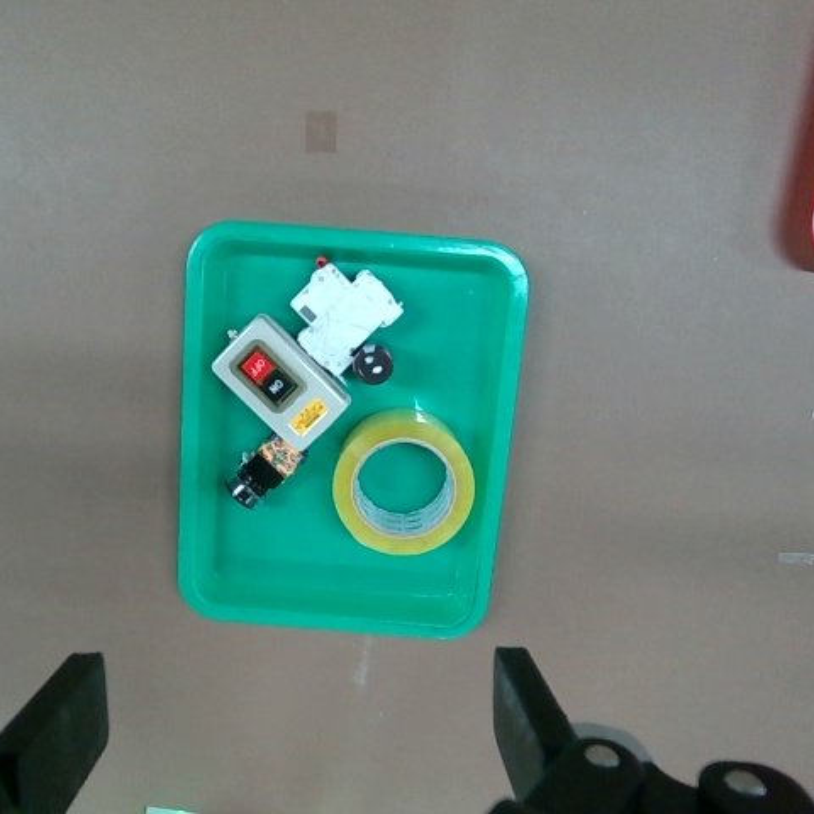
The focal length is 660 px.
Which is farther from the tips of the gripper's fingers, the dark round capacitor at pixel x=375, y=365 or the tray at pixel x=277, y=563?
tray
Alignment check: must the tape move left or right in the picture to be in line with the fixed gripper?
left
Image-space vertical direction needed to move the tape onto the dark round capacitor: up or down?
up
